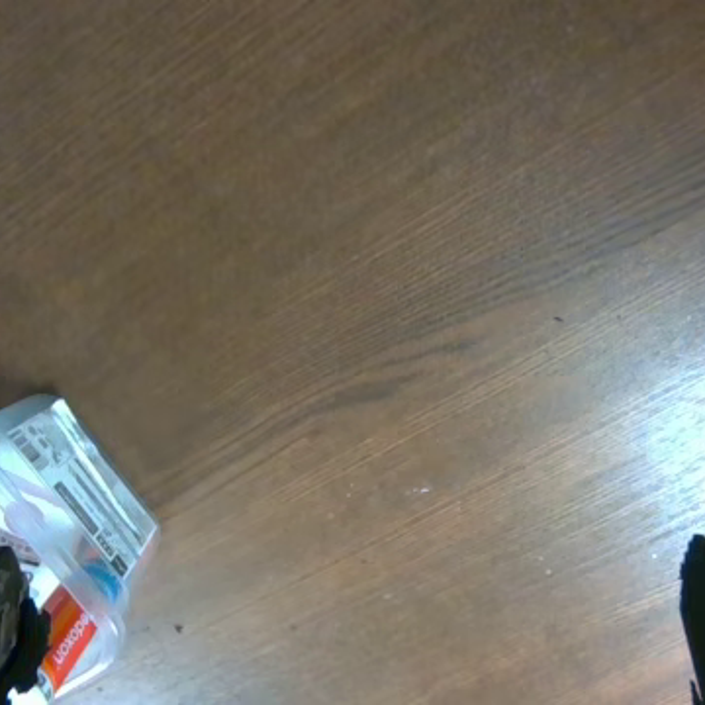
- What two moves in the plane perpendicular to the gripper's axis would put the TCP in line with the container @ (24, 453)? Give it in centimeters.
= 15 to the left; 10 down
